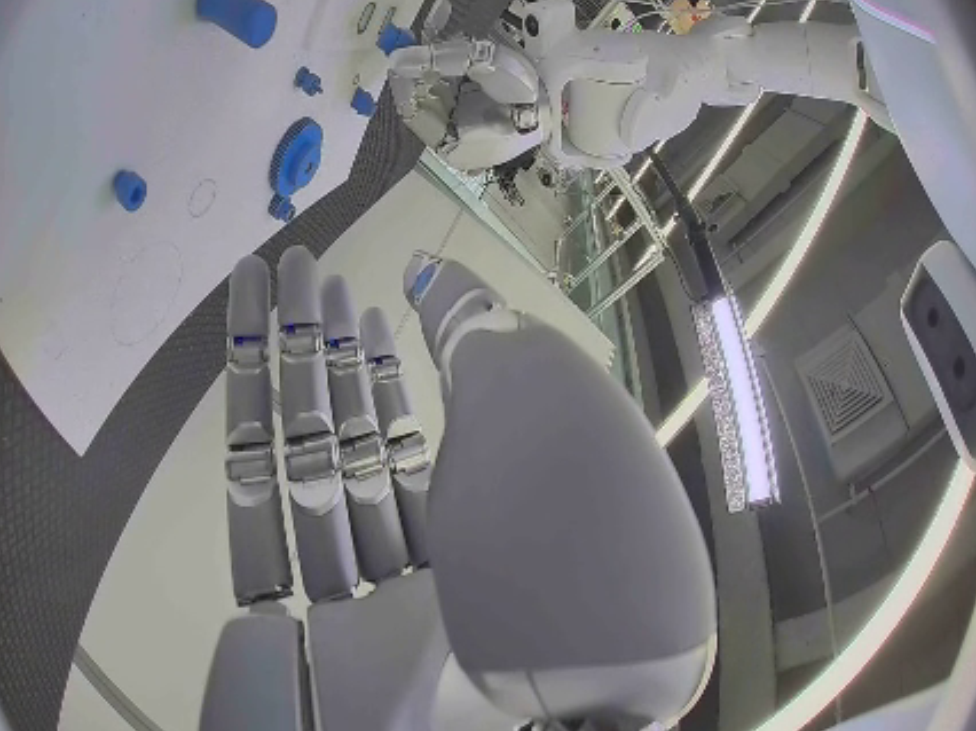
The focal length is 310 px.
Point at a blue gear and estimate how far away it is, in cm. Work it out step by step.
Location: (294, 163)
Edges: (278, 195), (315, 122)
Span in the image = sqrt((315 - 278)^2 + (195 - 122)^2) = 82 px
True span ≈ 6.1 cm
Depth = focal length * true span / span in the image = 310 * 6.1 / 82 = 23.1 cm
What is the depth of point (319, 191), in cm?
33.6
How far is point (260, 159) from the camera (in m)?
0.190
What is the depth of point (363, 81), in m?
0.256
